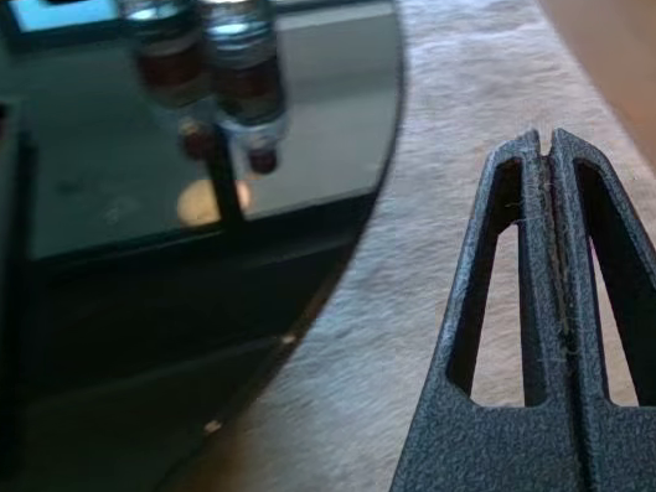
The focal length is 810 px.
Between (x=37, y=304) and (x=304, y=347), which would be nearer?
(x=37, y=304)

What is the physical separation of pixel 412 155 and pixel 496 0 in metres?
0.435

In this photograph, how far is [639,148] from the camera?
3.785ft

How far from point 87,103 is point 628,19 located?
3.552ft

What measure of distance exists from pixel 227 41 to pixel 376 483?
1.551ft

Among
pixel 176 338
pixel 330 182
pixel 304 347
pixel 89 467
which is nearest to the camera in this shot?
pixel 89 467

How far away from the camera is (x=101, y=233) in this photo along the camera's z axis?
1.676 ft

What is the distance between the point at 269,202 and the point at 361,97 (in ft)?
0.368

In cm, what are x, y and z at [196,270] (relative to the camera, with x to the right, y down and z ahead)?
(-7.3, 1.4, 48.6)

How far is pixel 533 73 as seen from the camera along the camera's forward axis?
1269mm

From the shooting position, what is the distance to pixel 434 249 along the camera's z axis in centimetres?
104.1

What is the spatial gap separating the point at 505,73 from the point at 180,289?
0.925 meters

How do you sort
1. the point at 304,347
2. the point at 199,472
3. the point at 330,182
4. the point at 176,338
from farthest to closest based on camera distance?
the point at 304,347 → the point at 199,472 → the point at 330,182 → the point at 176,338

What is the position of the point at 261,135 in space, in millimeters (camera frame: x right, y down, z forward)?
(-43, -74, 555)

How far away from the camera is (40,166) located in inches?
21.69

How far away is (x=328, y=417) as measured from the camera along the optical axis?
2.958 ft

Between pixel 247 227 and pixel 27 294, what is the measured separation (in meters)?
0.124

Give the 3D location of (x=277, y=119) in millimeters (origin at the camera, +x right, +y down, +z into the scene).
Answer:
(-33, -87, 565)

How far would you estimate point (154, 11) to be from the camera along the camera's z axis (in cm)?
65.5

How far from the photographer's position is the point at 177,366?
0.447 meters

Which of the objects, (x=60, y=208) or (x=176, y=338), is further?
(x=60, y=208)

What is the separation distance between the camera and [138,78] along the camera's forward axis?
1.982 ft

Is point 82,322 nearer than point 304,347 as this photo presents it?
Yes
